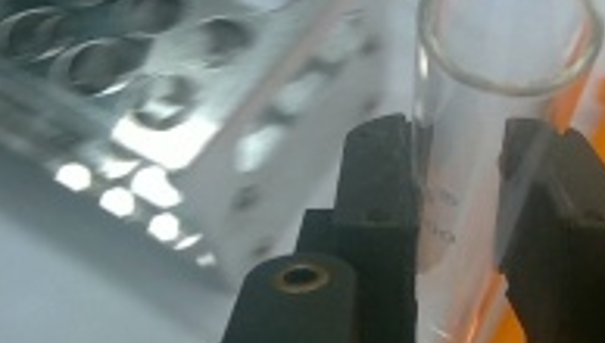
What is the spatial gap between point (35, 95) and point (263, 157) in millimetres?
61

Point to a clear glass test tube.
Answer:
(497, 120)

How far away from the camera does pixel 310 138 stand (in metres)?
0.225

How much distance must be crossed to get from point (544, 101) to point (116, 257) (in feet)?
0.648

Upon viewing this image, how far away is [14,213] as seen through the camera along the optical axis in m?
0.257

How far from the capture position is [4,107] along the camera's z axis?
22.8 centimetres

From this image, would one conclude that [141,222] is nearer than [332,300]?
No

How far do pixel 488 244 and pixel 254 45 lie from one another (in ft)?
0.364

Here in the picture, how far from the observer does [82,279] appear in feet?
0.785

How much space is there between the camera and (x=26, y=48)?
196 mm

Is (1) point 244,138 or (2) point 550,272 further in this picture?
(1) point 244,138

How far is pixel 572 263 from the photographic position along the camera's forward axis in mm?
73

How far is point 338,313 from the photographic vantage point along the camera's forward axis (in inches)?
2.65

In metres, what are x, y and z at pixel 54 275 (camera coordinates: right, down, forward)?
(-0.081, 0.035, 0.241)

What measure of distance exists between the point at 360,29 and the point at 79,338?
0.438 ft

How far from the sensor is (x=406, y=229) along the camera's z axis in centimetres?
7.7

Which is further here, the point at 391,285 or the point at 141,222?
the point at 141,222

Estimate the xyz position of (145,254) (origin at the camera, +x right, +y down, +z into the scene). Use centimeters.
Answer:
(-5.2, 2.8, 24.2)
